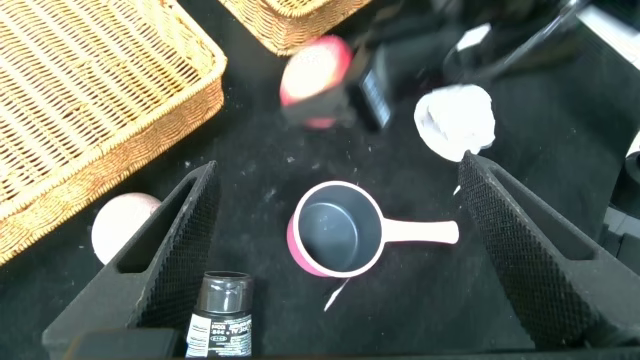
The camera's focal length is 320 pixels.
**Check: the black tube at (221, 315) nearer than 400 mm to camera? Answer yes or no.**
yes

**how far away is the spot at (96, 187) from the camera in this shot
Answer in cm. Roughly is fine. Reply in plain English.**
Seen from the camera, the spot at (96, 187) lies at a depth of 29 cm.

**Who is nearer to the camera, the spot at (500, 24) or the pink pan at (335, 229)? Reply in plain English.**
Comparing how far the spot at (500, 24) and the pink pan at (335, 229) are from the camera, the nearer is the spot at (500, 24).

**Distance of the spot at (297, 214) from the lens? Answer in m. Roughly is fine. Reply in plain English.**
From where the picture was taken, the spot at (297, 214) is about 0.28 m away.

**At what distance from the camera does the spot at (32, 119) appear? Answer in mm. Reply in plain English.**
Seen from the camera, the spot at (32, 119) lies at a depth of 301 mm.

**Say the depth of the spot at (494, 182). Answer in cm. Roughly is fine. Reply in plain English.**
The camera sees the spot at (494, 182) at a depth of 10 cm.

